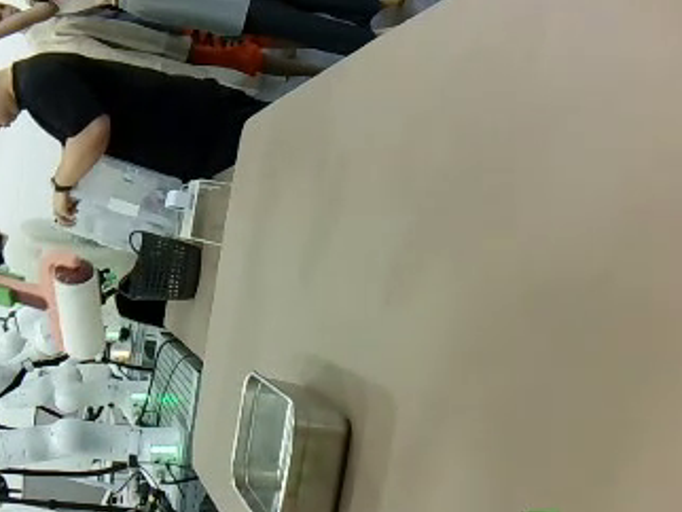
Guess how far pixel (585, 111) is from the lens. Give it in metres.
0.420 metres

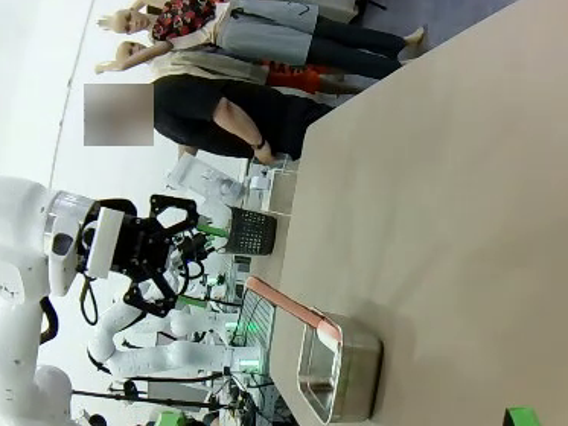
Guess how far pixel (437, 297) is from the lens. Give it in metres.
0.531 metres

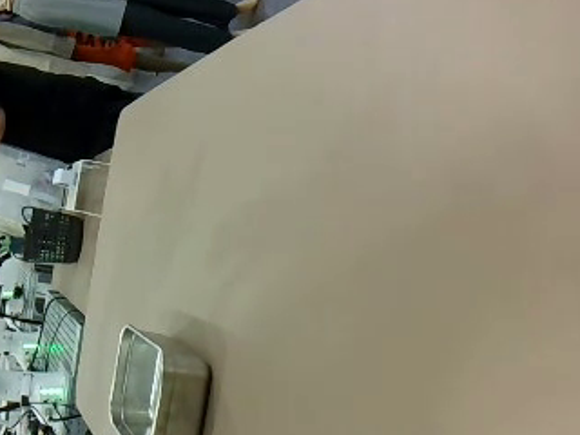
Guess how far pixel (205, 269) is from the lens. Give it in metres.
0.710 metres

